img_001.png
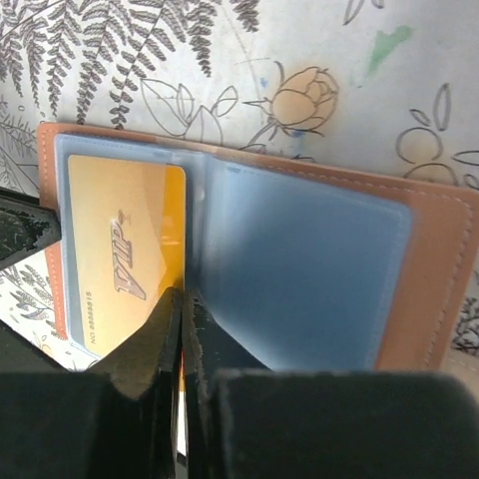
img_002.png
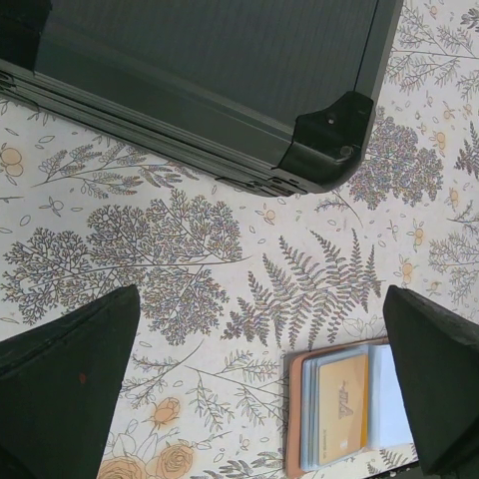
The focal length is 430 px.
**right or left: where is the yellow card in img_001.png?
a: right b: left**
b

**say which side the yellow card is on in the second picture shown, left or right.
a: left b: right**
b

